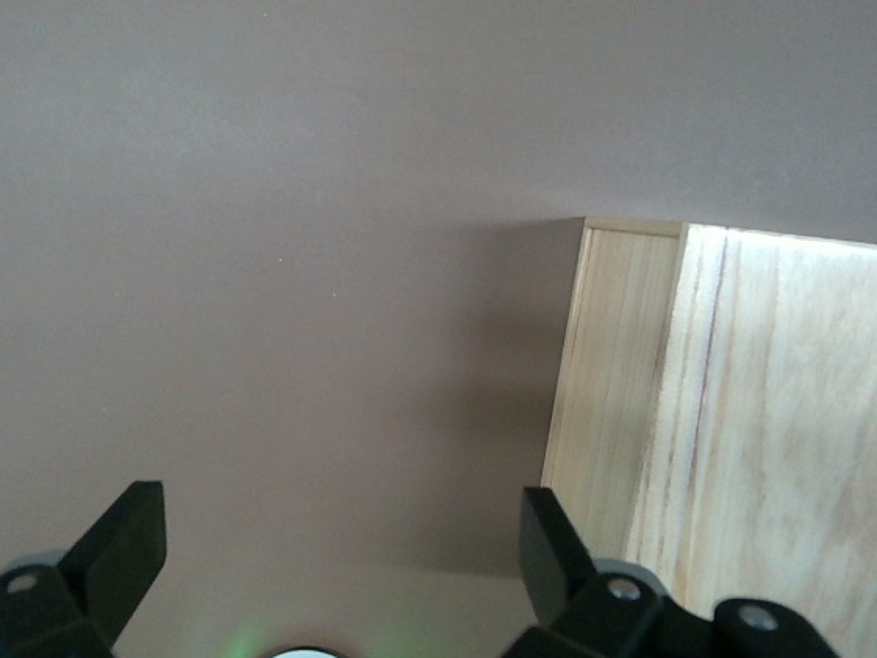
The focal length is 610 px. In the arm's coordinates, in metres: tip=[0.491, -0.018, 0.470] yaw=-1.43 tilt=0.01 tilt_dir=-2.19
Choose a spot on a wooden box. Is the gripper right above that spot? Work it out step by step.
Wooden box: at (752, 411)
Going straight down, the gripper lands at: (368, 309)
Offset right in the image ≈ 0.279 m
Offset up in the image ≈ -0.057 m
Image right, in the arm's axes = (cos(yaw), sin(yaw)) = (cos(-1.43), sin(-1.43)) = (0.140, -0.990)
Image up, in the arm's axes = (-sin(yaw), cos(yaw)) = (0.990, 0.140)
Move = offset right * image right + offset up * image up = 0.279 * (0.140, -0.990) + (-0.057) * (0.990, 0.140) = (-0.017, -0.284) m
New position = tip + move = (0.491, -0.018) + (-0.017, -0.284) = (0.474, -0.302) m
Length of the move = sqrt((-0.017)^2 + (-0.284)^2) = 0.285 m
Lined up (within 0.02 m)? 0.285 >= 0.02, so no
